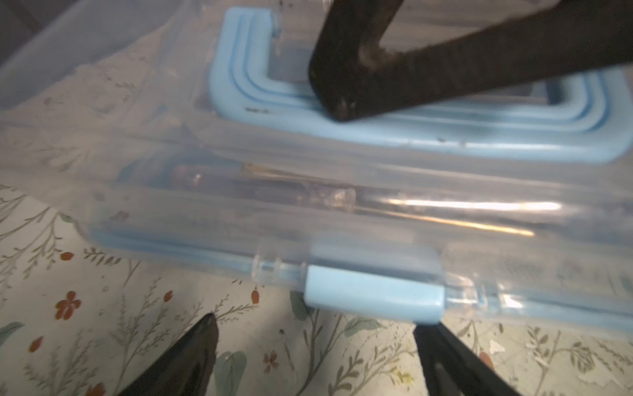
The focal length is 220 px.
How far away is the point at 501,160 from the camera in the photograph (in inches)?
2.41

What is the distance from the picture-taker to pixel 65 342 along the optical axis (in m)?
0.14

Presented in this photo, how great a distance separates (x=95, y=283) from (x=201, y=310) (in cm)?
8.3

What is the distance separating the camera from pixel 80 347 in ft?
0.47

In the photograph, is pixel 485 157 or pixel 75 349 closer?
pixel 485 157

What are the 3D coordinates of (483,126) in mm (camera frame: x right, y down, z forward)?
(46, -18, 61)

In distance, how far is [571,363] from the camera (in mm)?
137

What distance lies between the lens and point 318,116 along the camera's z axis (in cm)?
6.4

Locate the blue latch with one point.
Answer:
(373, 297)

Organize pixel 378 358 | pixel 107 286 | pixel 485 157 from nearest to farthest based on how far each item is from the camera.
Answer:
pixel 485 157 < pixel 378 358 < pixel 107 286

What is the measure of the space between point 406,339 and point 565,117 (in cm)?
13.4

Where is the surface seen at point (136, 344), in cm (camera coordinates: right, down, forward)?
(-11.7, 8.8, 14.4)

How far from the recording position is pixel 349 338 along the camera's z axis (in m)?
0.14

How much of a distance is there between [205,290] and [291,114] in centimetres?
14.5

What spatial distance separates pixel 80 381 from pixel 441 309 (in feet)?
0.69

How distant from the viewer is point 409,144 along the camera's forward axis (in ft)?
0.20

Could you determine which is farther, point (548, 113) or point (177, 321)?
point (177, 321)

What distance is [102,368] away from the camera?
139 mm
